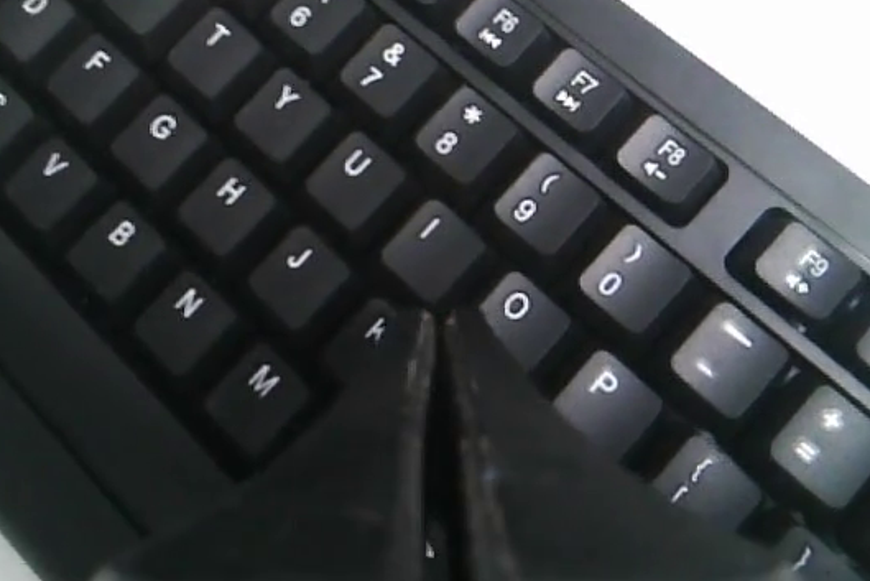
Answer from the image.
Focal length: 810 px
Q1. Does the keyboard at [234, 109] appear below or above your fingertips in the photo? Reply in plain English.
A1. In the photo, the keyboard at [234, 109] is above the fingertips.

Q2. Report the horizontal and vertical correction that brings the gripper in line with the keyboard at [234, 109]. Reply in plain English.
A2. Pointing the fingers straight at the keyboard calls for a shift of 1.4 inches to the left and 1.3 inches up.

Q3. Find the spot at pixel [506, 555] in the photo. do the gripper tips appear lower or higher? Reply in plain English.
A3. In the photo, the gripper tips appear higher than the spot at pixel [506, 555].

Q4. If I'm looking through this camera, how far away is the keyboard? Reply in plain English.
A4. The depth of the keyboard is 6.0 inches.

